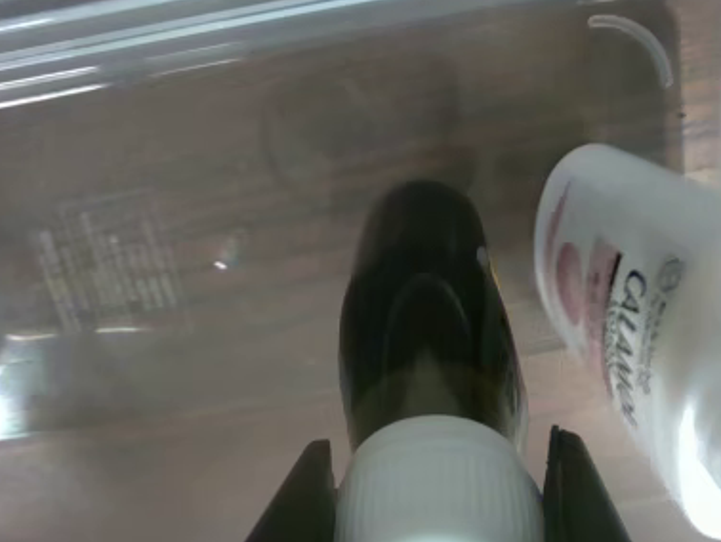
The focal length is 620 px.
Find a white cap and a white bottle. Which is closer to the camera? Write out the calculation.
White cap: at (437, 520), depth: about 6.9 cm
White bottle: at (700, 304), depth: about 10.6 cm
Depths: 6.9 < 10.6
Closer: white cap
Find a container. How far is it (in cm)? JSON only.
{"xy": [107, 144], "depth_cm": 19.0}
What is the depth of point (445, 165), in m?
0.192
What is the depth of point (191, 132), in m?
0.189
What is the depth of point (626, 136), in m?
0.190
